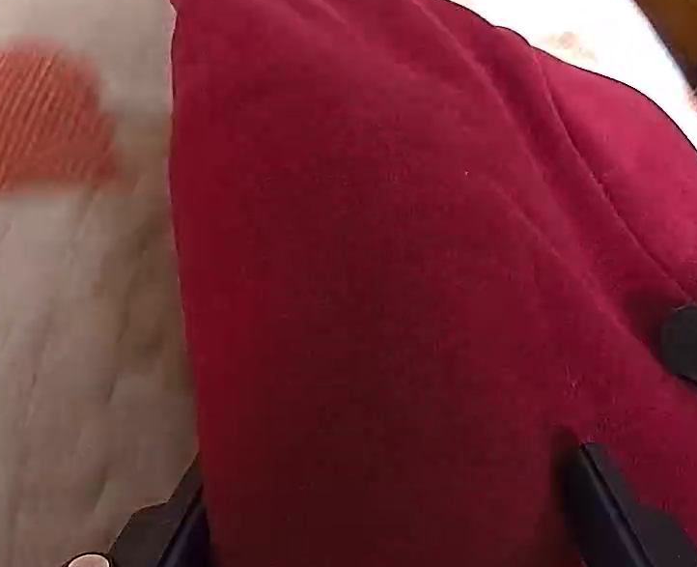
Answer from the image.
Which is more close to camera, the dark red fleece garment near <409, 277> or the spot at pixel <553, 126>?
The dark red fleece garment near <409, 277>
